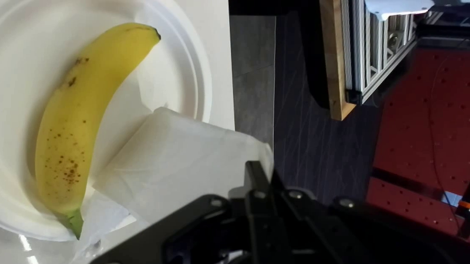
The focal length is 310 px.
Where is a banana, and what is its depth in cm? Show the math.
Pixel: (114, 54)
Endpoints: (47, 207), (122, 24)
Span in pixels = √((122 - 47)² + (207 - 24)²) = 198 px
Physical span ≈ 15.4 cm
Distance = focal length × physical span / span in pixels = 310 × 15.4 / 198 = 24.1 cm
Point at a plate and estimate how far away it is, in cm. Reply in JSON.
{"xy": [11, 43], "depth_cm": 21.1}
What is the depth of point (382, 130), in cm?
286.7
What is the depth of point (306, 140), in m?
2.183
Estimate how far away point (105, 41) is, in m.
0.230
